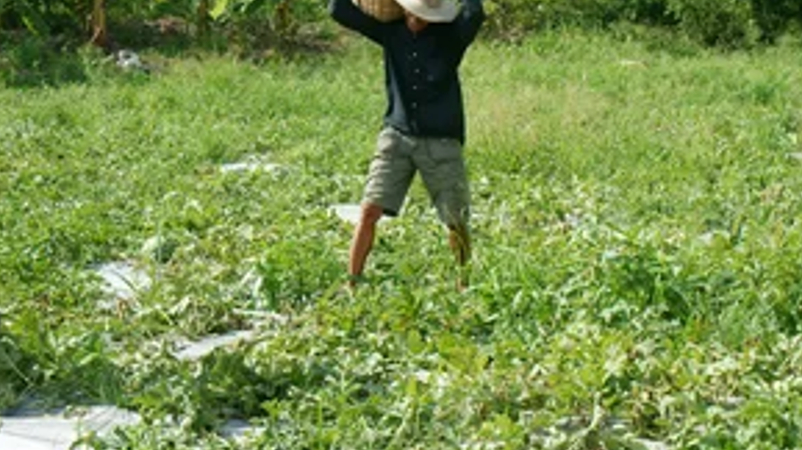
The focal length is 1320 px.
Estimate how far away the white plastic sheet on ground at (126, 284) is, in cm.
666.4
